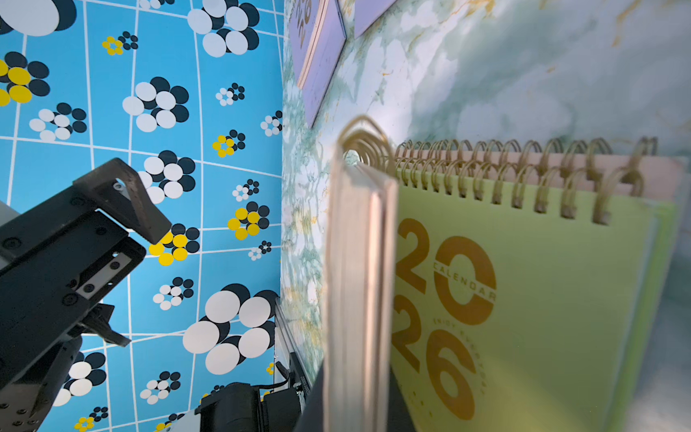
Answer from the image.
What distance is the spot at pixel (366, 86) from the camera at in m? Just the number.
Answer: 0.254
Estimate, in the real 3D scene, the distance from the spot at pixel (529, 87) to the spot at pixel (294, 106). [m] Just the number.
Answer: 0.455
Quick one: depth of the spot at pixel (652, 408) in m? Just the number.
Answer: 0.088
Looking at this photo, what's the depth of the spot at pixel (267, 345) in m? Just the number.
Answer: 0.730
Is the spot at pixel (485, 107) less than 0.35 meters out from the lens?
Answer: yes
Depth reading at the spot at pixel (494, 107) in m? Just the number.
Answer: 0.136
Which is closer to the camera if you compare the spot at pixel (294, 106) and the spot at pixel (529, 87)?
Answer: spot at pixel (529, 87)
